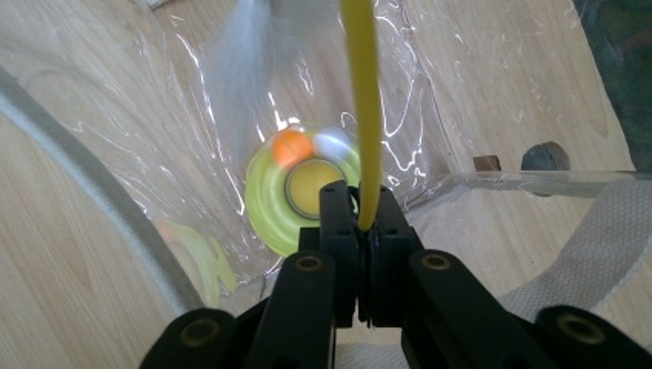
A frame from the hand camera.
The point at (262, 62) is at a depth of 0.27 m.
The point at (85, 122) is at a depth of 0.26 m.
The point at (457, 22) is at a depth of 0.29 m.
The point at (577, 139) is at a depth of 0.31 m.
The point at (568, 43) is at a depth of 0.30 m.
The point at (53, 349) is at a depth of 0.26 m.
